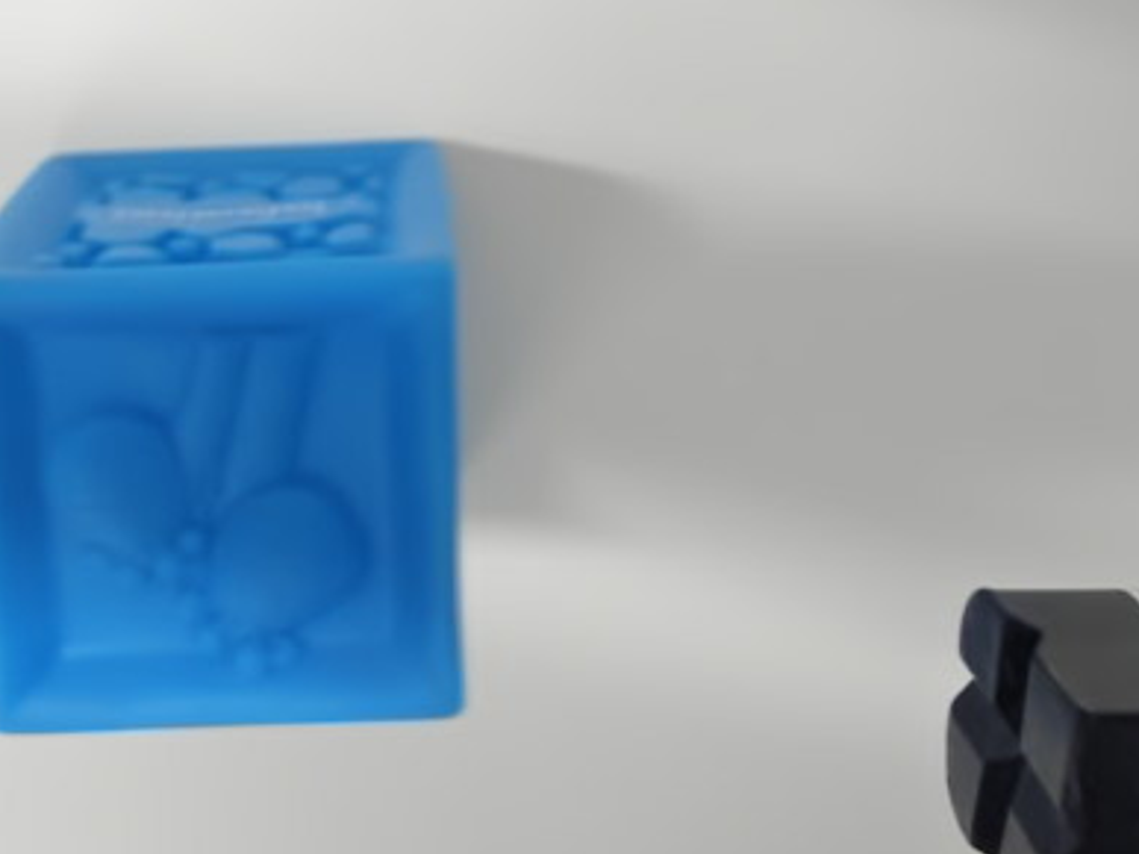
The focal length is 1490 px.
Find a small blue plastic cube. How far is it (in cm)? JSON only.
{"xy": [201, 340], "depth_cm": 15.9}
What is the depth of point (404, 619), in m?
0.17
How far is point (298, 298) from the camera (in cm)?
15.8
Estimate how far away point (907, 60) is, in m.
0.20
